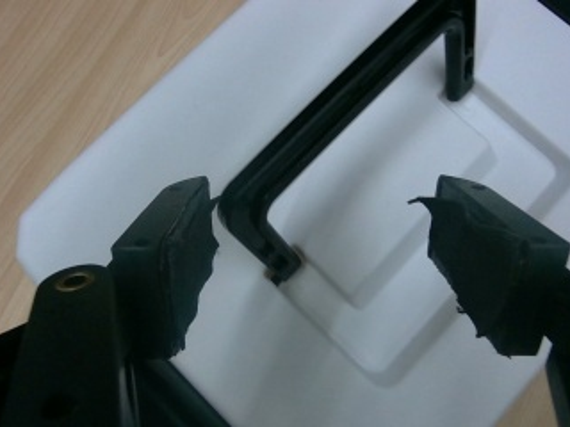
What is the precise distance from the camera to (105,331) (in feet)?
0.20

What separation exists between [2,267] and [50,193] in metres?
0.19

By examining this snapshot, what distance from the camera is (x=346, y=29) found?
15.3cm

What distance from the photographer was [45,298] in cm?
6.8

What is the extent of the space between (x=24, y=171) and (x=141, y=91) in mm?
108

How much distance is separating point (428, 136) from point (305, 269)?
69mm

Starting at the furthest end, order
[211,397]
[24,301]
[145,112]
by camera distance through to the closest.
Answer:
[24,301] → [145,112] → [211,397]

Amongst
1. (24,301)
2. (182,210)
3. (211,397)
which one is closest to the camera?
(182,210)

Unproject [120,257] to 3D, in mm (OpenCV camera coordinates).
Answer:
(-31, 8, 73)

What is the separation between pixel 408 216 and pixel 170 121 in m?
0.10

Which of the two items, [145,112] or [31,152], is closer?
[145,112]

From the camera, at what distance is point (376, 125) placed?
5.77 inches

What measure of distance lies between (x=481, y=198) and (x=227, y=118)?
0.322 feet

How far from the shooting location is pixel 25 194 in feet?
0.97

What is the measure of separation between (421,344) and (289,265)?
2.10 inches

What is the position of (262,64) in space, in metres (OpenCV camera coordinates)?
(-0.009, -0.059, 0.152)

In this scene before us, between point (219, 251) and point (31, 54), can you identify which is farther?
point (31, 54)

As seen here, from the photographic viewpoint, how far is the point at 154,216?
8.4 cm

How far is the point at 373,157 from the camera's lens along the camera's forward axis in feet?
0.47

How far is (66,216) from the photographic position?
5.82 inches

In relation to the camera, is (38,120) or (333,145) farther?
(38,120)

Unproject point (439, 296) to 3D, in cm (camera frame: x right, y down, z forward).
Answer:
(5.5, 3.0, 13.7)

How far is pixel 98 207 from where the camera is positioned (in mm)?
147
